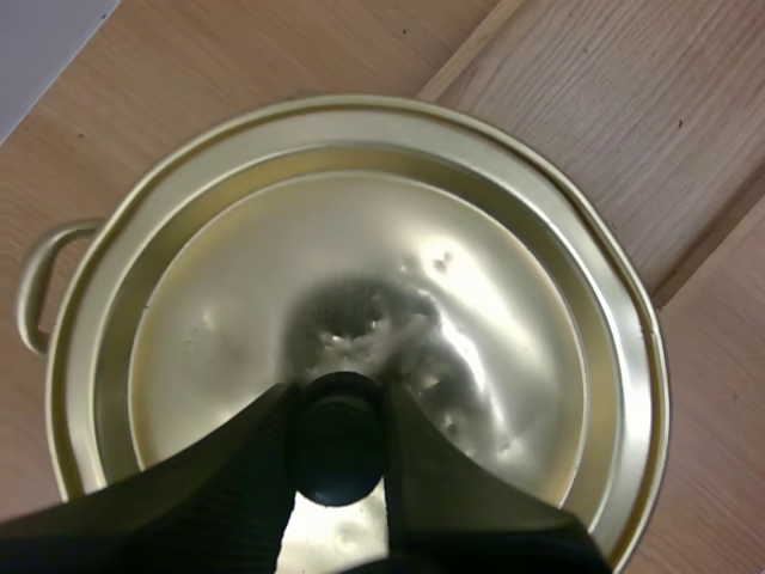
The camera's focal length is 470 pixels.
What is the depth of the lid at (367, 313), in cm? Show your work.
Physical span ≈ 16.0 cm
Edge pixels: (78, 276), (663, 352)
Span in the image = √((663 − 78)² + (352 − 276)²) = 590 px
Distance = focal length × physical span ÷ span in the image = 470 × 16.0 ÷ 590 = 12.7 cm
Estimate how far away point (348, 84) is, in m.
0.24
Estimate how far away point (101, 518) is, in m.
0.06
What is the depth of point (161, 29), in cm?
23.4
